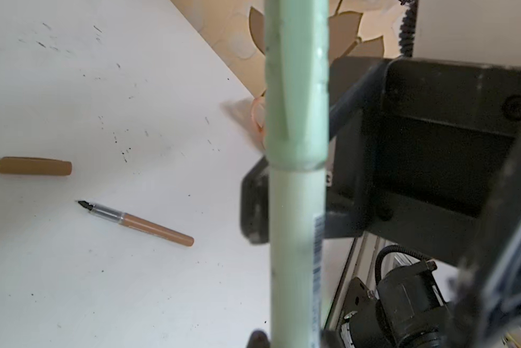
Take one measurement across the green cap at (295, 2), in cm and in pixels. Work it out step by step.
Actual size ≈ 1.1 cm
Edge pixels: (264, 2), (327, 2)
Size in the image = 327 - 264 = 63 px
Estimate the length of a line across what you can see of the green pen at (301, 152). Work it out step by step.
Actual size ≈ 1.1 cm
Edge pixels: (266, 153), (328, 152)
Size in the image = sqrt((328 - 266)^2 + (153 - 152)^2) = 62 px
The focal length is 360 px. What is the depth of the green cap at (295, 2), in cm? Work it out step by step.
Depth = focal length * actual size / size in the image = 360 * 1.1 / 63 = 6.3 cm
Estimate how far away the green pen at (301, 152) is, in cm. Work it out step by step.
Depth = focal length * actual size / size in the image = 360 * 1.1 / 62 = 6.4 cm
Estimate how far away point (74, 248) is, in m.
0.32
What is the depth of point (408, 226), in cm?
13.9
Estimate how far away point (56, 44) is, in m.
0.45
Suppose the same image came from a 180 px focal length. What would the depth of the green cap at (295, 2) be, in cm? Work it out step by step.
Depth = focal length * actual size / size in the image = 180 * 1.1 / 63 = 3.1 cm
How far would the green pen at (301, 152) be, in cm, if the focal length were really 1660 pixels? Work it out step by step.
Depth = focal length * actual size / size in the image = 1660 * 1.1 / 62 = 29.5 cm
